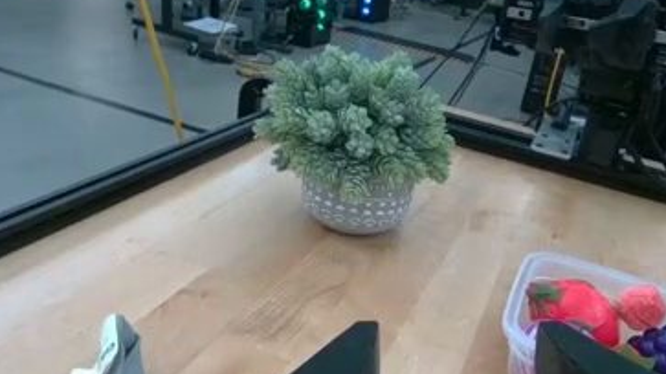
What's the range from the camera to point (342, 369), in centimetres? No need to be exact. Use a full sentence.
Point (342, 369) sits 8 cm from the camera.
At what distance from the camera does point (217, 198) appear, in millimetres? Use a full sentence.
The estimated depth of point (217, 198) from the camera is 525 mm.
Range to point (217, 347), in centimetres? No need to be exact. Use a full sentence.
From where the picture was taken, point (217, 347) is about 35 cm away.
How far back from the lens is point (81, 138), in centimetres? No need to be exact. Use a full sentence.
The estimated depth of point (81, 138) from the camera is 268 cm.
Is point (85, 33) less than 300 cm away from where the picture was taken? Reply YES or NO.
NO
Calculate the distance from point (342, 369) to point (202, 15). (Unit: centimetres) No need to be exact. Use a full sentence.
From point (342, 369) to point (202, 15) it is 440 cm.
